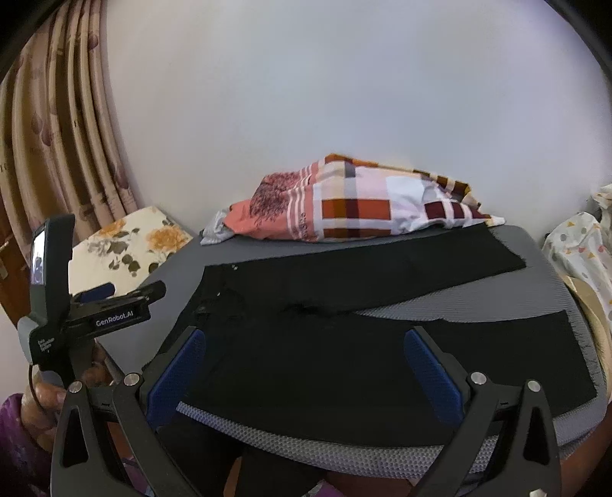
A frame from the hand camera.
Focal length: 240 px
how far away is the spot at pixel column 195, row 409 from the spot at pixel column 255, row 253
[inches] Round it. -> 18
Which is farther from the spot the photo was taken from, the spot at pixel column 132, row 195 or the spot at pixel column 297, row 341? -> spot at pixel column 132, row 195
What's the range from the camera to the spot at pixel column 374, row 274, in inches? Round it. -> 18
